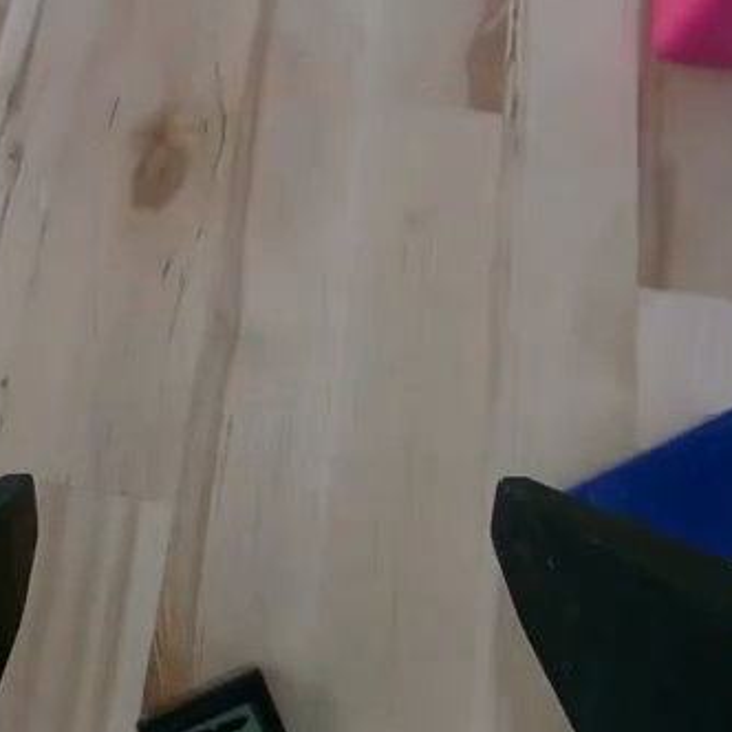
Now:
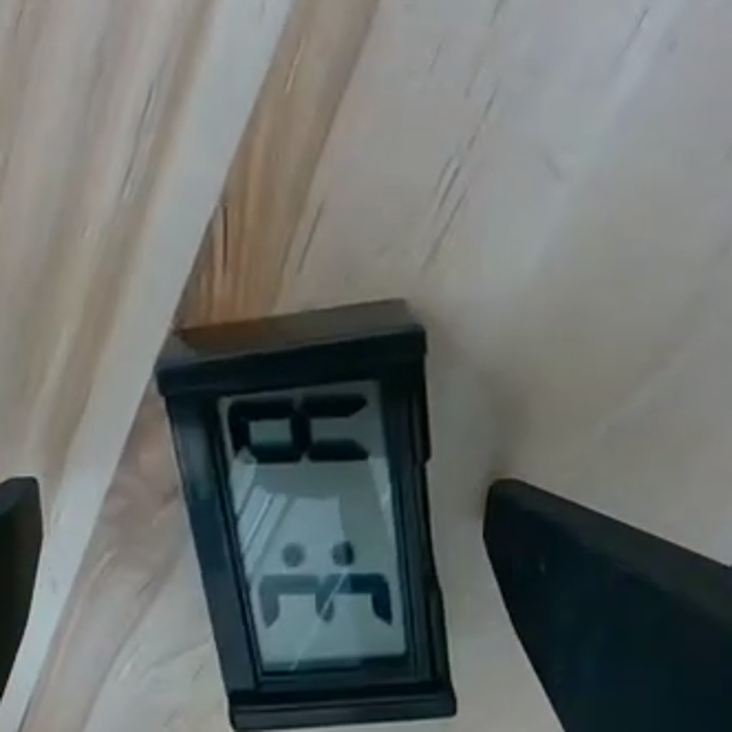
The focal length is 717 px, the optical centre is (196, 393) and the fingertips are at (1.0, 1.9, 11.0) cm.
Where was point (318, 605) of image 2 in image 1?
out of view
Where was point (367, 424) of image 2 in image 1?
[252, 730]
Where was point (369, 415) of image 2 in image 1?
[251, 725]
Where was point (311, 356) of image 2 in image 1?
[213, 696]
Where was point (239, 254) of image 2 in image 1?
[168, 660]
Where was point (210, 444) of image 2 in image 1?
out of view
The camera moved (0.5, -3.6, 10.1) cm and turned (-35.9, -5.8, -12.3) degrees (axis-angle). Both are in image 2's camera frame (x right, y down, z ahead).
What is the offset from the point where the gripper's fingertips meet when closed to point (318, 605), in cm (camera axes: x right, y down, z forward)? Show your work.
Same point in image 1: out of view, so can't triangulate
Depth by eye ≈ 10.4 cm
Right of the camera = (x - centre x) × depth / focal length = (318 - 196) × 10.4 / 717 = 1.8 cm
Down from the camera = (y - centre y) × depth / focal length = (605 - 393) × 10.4 / 717 = 3.1 cm
Offset = (right, down, depth) - fingertips = (1.8, 3.1, 10.4) - (1.0, 1.9, 11.0) = (0.8, 1.2, -0.6) cm
Between the fingers? yes
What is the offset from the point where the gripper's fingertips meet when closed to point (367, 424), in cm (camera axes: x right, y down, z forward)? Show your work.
Same point in image 1: (252, 730)
Lens distortion: small
Without the rotation = (252, 730) rotated by (35.9, 5.8, 12.3) degrees = (299, 273)
Disparity in y = 273 - 424 = -151 px
Pixels from centre = 273 - 393 = -120 px
Depth = (focal length × move down - pixels from centre × move ahead) / disparity = (717 × (-3.6) - (-120) × 10.1) / (-151) = (-2581.2 - (-1212)) / (-151) = -1369.2 / (-151) = 9.1 cm
Right of the camera = (x - centre x) × depth / focal length = (367 - 196) × 9.1 / 717 = 2.2 cm
Down from the camera = (y - centre y) × depth / focal length = (424 - 393) × 9.1 / 717 = 0.4 cm
Offset = (right, down, depth) - fingertips = (2.2, 0.4, 9.1) - (1.0, 1.9, 11.0) = (1.2, -1.5, -1.9) cm
Between the fingers? no
